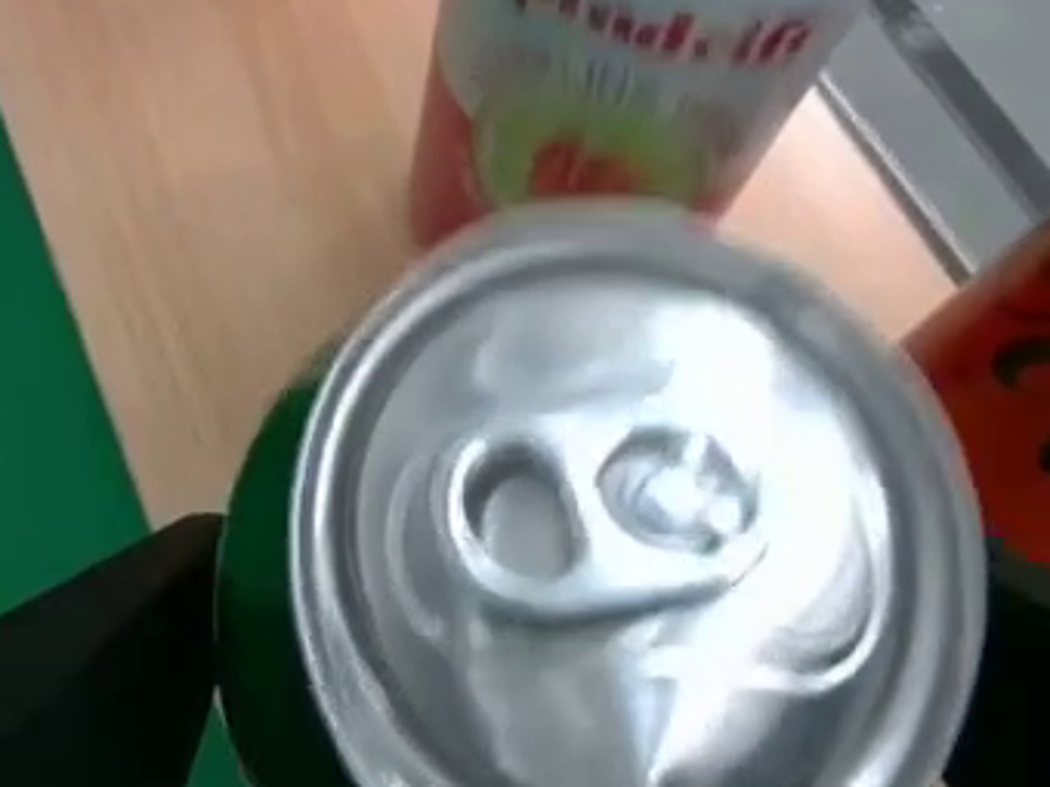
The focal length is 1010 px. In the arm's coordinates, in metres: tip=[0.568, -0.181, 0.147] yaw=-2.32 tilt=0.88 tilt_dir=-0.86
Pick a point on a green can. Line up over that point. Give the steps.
Green can: at (597, 615)
Going straight down, the gripper lands at: (573, 561)
Offset right in the image ~ -0.006 m (as if seen from straight overhead; perspective puts the point's pixel right of the landing spot)
Offset up in the image ~ -0.015 m
Image right, in the arm's axes = (cos(yaw), sin(yaw)) = (cos(-2.32), sin(-2.32)) = (-0.681, -0.732)
Image up, in the arm's axes = (-sin(yaw), cos(yaw)) = (0.732, -0.681)
Move = offset right * image right + offset up * image up = -0.006 * (-0.681, -0.732) + (-0.015) * (0.732, -0.681) = (-0.007, 0.015) m
New position = tip + move = (0.568, -0.181) + (-0.007, 0.015) = (0.561, -0.166) m
Distance to move = sqrt((-0.007)**2 + 0.015**2) = 0.017 m
Lined up already (within 0.02 m)? 0.017 < 0.02, so yes
